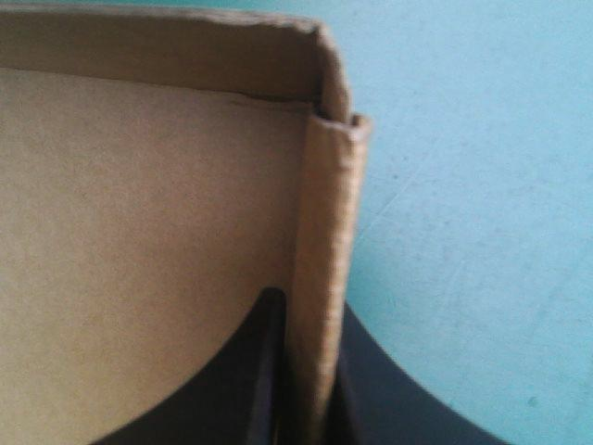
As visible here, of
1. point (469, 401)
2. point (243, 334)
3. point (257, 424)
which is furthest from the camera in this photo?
point (469, 401)

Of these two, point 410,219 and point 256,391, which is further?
point 410,219

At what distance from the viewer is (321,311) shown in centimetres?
8.6

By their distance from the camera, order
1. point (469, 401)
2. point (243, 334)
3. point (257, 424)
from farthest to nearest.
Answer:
point (469, 401) → point (243, 334) → point (257, 424)

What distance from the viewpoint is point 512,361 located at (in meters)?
0.206

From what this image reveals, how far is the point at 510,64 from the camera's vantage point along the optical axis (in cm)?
21.1

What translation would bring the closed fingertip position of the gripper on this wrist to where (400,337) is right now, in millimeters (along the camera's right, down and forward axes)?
(46, 30, 85)

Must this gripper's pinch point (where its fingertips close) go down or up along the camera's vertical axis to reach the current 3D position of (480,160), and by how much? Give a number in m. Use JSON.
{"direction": "up", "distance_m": 0.050}

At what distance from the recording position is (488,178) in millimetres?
209

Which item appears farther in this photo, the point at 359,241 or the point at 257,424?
the point at 359,241

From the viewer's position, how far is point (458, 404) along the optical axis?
0.675 ft

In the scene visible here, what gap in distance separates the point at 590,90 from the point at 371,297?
137mm

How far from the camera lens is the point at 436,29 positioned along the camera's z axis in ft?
0.696

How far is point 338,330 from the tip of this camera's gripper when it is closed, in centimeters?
3.6

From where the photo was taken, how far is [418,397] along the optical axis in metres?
0.073

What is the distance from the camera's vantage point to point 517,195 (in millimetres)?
208

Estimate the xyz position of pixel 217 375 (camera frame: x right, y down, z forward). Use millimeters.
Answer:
(-13, 30, 78)

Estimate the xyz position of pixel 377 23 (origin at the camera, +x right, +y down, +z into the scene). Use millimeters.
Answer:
(38, -82, 213)

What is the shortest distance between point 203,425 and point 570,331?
0.652 feet

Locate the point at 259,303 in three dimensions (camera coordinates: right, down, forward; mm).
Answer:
(-8, 24, 107)

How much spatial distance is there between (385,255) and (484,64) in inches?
3.86

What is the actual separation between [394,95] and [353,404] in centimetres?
16.6

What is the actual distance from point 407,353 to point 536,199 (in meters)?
0.090

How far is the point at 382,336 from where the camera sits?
0.679 ft

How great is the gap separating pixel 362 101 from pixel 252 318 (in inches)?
5.46

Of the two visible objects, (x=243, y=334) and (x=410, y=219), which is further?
(x=410, y=219)

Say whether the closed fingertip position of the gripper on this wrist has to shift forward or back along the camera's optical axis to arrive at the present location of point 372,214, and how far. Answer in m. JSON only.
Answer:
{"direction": "forward", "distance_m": 0.087}
